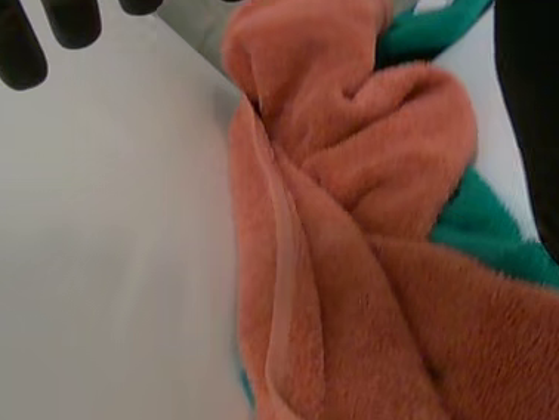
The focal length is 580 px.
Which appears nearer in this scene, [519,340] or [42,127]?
[519,340]

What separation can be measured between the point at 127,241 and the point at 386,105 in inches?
6.48

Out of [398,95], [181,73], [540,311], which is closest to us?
[540,311]

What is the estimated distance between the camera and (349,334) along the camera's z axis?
219 millimetres

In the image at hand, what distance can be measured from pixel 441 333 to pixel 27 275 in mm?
149

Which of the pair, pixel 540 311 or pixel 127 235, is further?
pixel 127 235

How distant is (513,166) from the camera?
0.932ft

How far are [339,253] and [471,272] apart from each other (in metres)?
0.068

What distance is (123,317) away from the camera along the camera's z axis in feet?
0.752

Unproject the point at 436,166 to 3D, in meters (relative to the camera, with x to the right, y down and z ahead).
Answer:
(0.077, -0.021, 0.291)

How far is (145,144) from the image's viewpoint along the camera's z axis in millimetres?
346

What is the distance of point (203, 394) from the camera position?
0.229 metres

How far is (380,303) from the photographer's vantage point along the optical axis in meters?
0.227

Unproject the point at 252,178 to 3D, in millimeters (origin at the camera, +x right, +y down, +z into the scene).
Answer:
(-17, -20, 364)

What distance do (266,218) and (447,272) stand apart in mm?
119

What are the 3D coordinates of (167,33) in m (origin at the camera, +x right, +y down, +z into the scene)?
(-0.109, -0.172, 0.564)

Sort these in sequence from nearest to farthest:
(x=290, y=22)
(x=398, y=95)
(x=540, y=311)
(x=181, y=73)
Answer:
(x=540, y=311) → (x=398, y=95) → (x=290, y=22) → (x=181, y=73)

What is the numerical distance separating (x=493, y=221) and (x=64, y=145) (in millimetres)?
203

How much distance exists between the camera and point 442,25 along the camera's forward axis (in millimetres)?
434

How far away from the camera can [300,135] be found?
1.180 ft

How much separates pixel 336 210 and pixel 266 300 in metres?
0.070

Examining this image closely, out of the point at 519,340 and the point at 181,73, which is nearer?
the point at 519,340

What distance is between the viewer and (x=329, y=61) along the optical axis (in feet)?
1.213
